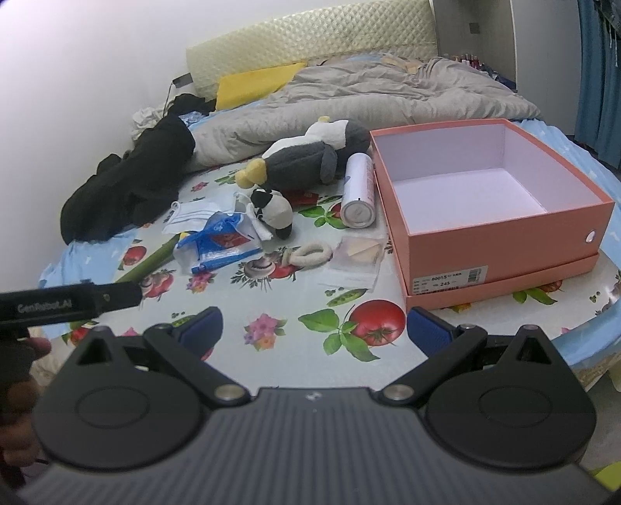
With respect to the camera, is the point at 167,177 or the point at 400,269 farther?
the point at 167,177

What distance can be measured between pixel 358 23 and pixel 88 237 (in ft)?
6.546

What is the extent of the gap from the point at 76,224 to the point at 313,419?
1.046 m

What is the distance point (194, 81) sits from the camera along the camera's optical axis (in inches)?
72.63

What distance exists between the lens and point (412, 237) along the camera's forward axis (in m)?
0.264

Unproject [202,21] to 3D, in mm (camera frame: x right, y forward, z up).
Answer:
(-846, 1578, 1664)

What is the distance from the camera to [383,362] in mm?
295

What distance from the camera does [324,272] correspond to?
0.431 meters

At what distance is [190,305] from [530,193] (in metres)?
0.654

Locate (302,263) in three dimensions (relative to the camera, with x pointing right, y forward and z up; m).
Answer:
(-0.019, 0.449, -0.034)

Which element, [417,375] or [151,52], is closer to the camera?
[417,375]

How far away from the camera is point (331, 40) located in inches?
65.15

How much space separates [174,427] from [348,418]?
1.45 inches

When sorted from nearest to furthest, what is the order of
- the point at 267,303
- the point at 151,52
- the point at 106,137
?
the point at 267,303, the point at 106,137, the point at 151,52

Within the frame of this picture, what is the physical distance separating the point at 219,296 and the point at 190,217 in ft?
0.690

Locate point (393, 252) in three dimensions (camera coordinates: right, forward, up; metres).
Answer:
(0.117, 0.416, -0.016)

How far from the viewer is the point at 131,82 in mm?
1630

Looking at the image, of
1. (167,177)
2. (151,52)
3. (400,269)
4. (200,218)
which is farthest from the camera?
(151,52)

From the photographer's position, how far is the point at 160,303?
450 mm

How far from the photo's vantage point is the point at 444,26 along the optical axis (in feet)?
4.940

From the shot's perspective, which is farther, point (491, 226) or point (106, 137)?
point (106, 137)

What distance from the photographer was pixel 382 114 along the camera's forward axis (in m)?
0.754

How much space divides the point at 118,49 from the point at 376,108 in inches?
81.18
